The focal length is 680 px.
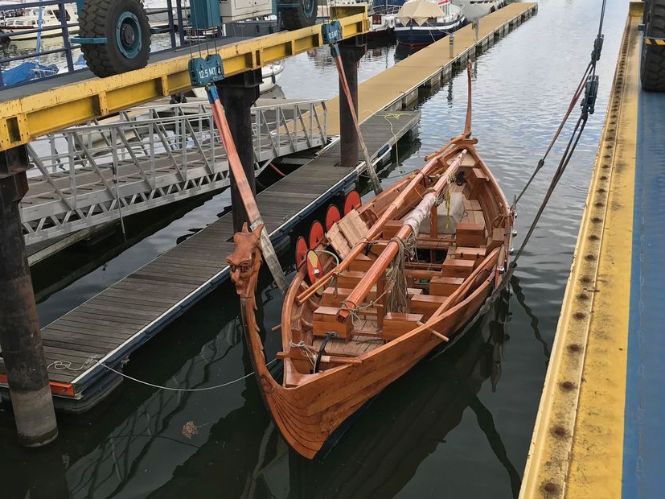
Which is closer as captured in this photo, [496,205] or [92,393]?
[92,393]

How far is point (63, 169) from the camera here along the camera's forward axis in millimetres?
17166

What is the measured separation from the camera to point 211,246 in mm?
15988

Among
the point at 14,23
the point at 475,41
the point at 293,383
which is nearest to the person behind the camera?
the point at 293,383

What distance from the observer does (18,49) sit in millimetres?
58820

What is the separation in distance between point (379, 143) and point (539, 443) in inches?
786

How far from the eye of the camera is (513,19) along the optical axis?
216 ft

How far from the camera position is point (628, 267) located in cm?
760

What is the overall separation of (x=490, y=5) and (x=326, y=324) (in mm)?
71427

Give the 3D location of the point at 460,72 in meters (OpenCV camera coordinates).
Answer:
(8.37, -11.62, 44.49)

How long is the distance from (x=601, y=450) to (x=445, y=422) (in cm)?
655

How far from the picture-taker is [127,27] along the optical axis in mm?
11271

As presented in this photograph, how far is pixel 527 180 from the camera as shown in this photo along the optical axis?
23.1 meters

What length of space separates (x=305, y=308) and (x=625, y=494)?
7.51 metres

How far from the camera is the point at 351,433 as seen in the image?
10.9 m

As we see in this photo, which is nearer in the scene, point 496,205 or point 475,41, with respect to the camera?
point 496,205

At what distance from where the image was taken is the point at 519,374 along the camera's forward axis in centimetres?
1251

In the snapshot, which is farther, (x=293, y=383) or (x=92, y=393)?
(x=92, y=393)

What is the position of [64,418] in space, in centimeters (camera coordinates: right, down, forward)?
(-446, 281, 1124)

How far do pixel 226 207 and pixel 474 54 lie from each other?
34.0 metres

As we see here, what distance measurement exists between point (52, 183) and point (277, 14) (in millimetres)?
6823

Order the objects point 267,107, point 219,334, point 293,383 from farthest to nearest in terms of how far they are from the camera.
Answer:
point 267,107 → point 219,334 → point 293,383

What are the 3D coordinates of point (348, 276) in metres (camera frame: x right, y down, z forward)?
(0.30, 0.51, 12.82)
